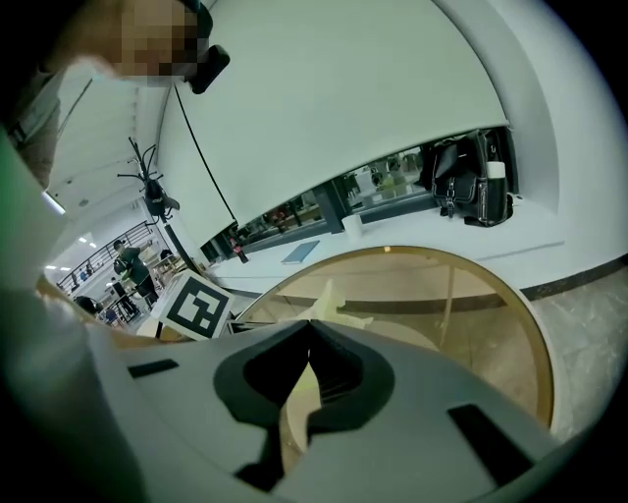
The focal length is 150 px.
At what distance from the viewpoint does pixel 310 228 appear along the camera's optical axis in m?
1.014

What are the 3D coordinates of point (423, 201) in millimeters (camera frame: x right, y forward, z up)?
(526, 587, 225)

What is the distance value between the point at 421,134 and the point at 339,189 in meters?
0.535

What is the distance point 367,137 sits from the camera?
1.574 feet

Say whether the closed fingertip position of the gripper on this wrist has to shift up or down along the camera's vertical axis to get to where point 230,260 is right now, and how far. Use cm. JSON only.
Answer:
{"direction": "down", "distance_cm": 9.3}

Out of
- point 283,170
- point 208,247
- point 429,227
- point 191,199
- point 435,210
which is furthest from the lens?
point 208,247

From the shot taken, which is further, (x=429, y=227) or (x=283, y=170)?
(x=283, y=170)

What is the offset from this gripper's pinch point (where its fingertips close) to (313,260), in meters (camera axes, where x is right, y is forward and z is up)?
(0.015, 0.581, 0.001)

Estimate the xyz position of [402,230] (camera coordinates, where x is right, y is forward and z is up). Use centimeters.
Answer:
(36.7, 54.2, 7.8)

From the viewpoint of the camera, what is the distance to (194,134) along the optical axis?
2.916 ft

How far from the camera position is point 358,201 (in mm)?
1014

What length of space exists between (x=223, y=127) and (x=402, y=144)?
3.528ft

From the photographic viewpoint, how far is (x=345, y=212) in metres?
0.882

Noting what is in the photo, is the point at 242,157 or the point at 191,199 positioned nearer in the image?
the point at 242,157

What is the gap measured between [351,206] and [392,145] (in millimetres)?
540

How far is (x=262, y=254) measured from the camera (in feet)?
4.095

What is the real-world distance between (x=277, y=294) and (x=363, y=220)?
601 millimetres

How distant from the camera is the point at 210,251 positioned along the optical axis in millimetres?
2489

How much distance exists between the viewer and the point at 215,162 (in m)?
0.949

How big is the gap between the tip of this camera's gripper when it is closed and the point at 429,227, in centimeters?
59.0

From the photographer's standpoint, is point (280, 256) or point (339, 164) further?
point (280, 256)

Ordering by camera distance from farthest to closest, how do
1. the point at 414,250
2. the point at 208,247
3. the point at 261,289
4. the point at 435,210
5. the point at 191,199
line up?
the point at 208,247 > the point at 191,199 > the point at 261,289 > the point at 435,210 > the point at 414,250

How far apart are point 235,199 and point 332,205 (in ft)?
2.572

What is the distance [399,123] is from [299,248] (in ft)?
2.553

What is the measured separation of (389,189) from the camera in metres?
0.963

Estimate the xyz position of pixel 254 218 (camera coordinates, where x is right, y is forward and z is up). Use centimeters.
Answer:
(-42.9, 106.6, 23.4)

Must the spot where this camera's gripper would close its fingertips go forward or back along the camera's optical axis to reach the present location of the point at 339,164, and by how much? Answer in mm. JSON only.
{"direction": "forward", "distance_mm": 486}
